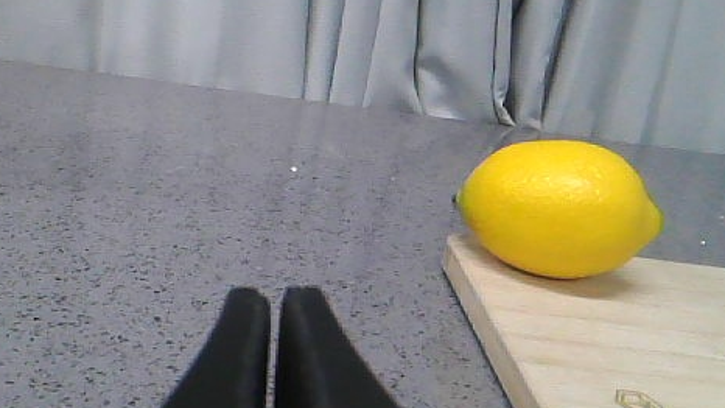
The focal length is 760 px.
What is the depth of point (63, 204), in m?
0.427
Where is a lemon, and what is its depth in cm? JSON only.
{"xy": [560, 209], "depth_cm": 35.1}
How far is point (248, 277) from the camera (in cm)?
37.5
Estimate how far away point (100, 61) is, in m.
0.725
